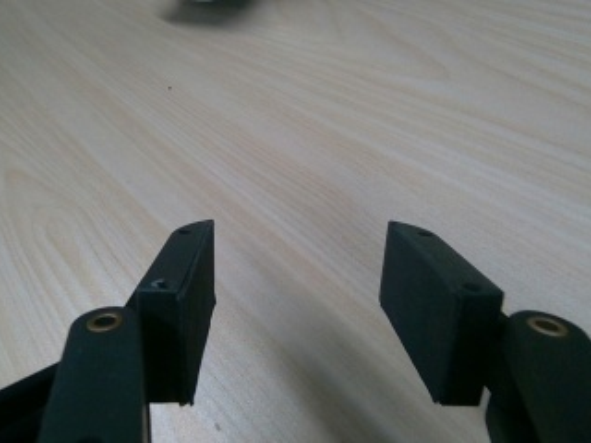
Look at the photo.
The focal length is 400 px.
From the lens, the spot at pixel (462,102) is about 7 inches away.
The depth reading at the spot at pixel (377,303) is 5 inches.
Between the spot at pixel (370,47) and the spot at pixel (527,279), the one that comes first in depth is the spot at pixel (527,279).
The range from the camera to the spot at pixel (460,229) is 6 inches.
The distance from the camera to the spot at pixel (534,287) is 5 inches.
